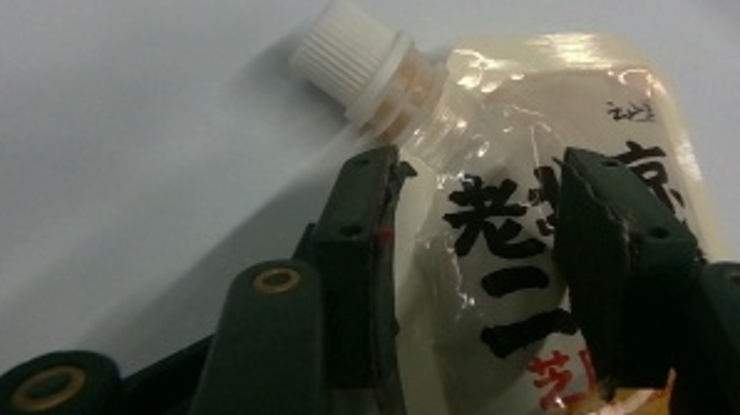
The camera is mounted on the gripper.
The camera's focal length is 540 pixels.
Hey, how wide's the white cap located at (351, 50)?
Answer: Roughly 2.0 cm
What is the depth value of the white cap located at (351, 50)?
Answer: Roughly 10.4 cm
